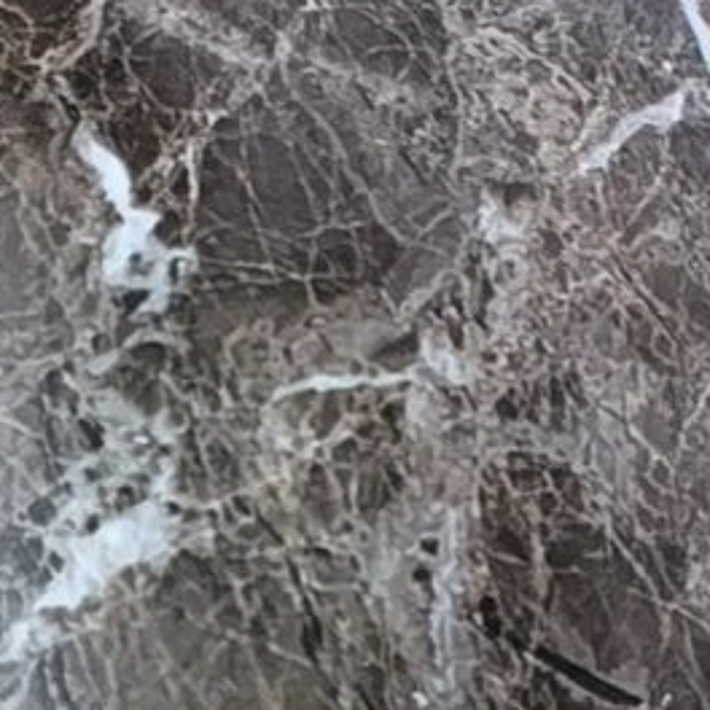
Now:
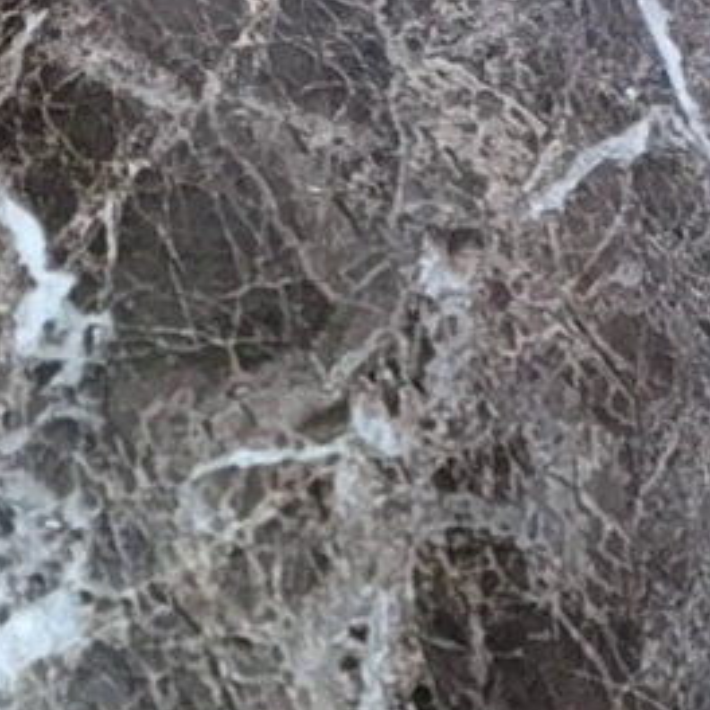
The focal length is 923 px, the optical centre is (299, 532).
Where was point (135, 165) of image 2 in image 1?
[214, 114]
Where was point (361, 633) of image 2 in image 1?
[432, 546]
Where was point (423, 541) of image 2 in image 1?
[487, 464]
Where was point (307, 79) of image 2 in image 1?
[371, 42]
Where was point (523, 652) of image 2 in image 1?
[579, 569]
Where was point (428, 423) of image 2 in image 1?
[490, 356]
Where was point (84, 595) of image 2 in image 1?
[172, 506]
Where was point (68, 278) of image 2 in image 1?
[153, 215]
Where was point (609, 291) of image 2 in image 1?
[650, 244]
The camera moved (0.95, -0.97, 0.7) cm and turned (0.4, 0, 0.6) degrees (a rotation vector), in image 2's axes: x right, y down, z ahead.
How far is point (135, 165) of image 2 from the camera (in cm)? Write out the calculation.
Same point in image 1: (214, 114)
Lens distortion: too large to triangulate
Depth by eye ≈ 12.1 cm
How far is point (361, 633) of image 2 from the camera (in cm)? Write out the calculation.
Same point in image 1: (432, 546)
Lens distortion: small
Without the rotation = (432, 546) rotated by (-0.4, 0, -0.6) degrees = (432, 551)
Disparity in y = 551 − 633 = -82 px
Pixels from centre = 551 − 532 = 19 px
Depth = (focal length × move down − pixels from centre × move ahead) ÷ disparity = (923 × (-0.97) − 19 × 0.7) ÷ (-82) = (-895.31 − 13.3) ÷ (-82) = -908.61 ÷ (-82) = 11.1 cm
